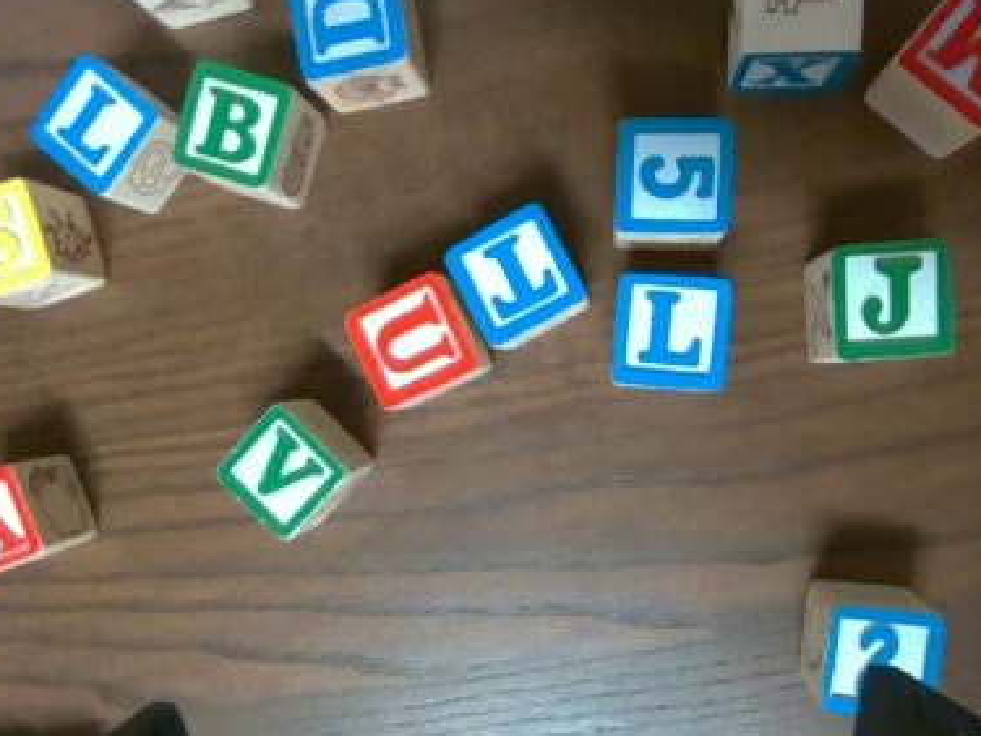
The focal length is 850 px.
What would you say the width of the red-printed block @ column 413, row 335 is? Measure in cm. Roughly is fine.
I'd say 3 cm.
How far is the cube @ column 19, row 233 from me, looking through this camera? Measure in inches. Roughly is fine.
10 in or so.
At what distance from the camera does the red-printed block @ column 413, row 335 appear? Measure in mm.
Its depth is about 235 mm.
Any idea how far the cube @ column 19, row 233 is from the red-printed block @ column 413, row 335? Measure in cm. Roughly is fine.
Best guess: 12 cm.
